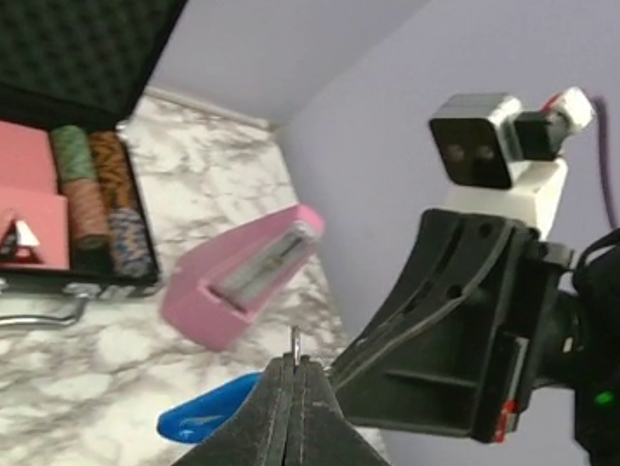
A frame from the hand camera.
Report the point-to-point distance between pixel <209, 136> and pixel <556, 456>. I need it in cm. Digits only.
=> 65.4
Please report the distance between the lens and pixel <275, 406>. I need it in cm. Digits only.
=> 11.3
For this image, determine the depth of pixel <530, 456>. I need it in cm. Digits only.
=> 85.2
Length of the straight line joining pixel <214, 87> and pixel <275, 406> (cm)? Digits only.
=> 97.3
Give the depth of pixel <556, 456> relative to the camera. I need it in cm. Digits only.
=> 83.1
camera to pixel <214, 87> distance pls
I need it in cm. Digits only.
=> 104.5
